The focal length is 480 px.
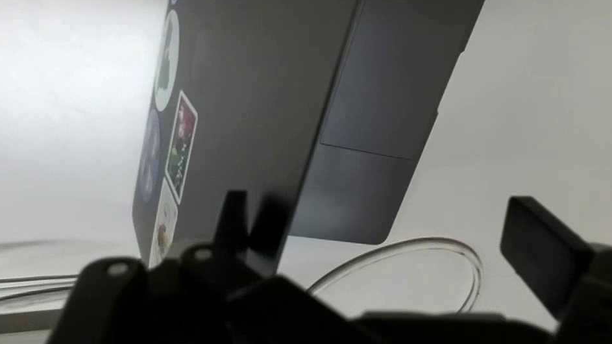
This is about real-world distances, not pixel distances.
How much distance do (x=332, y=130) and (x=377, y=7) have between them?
9.6 cm

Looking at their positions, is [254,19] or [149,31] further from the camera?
[149,31]

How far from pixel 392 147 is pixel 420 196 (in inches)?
2.44

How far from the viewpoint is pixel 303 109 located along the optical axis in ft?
0.437

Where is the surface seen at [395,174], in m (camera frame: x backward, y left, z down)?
(-0.406, -0.076, 0.002)

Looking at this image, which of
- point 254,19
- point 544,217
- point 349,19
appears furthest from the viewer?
point 254,19

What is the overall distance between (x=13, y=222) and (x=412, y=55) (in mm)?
319

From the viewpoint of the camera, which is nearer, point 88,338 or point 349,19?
point 88,338

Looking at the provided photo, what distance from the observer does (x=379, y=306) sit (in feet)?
1.568

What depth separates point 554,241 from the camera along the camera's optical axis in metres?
0.134

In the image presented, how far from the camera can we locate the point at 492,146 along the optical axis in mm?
420

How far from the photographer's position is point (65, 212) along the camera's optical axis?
35.0 centimetres

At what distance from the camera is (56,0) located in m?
0.285

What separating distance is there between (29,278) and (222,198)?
0.275 metres

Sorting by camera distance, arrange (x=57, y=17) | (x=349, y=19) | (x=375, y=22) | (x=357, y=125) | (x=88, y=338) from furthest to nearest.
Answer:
1. (x=357, y=125)
2. (x=375, y=22)
3. (x=57, y=17)
4. (x=349, y=19)
5. (x=88, y=338)

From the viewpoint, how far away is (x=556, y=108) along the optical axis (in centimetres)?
41.8

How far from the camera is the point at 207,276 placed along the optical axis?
10.7 cm

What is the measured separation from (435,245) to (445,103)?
0.142 m

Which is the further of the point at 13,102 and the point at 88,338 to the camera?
the point at 13,102

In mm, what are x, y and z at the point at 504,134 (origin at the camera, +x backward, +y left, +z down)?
(-417, -171, -33)

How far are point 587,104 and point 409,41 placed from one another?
18.9 centimetres

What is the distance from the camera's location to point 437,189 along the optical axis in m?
0.427

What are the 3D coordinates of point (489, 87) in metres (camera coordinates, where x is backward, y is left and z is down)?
(-0.391, -0.149, -0.069)
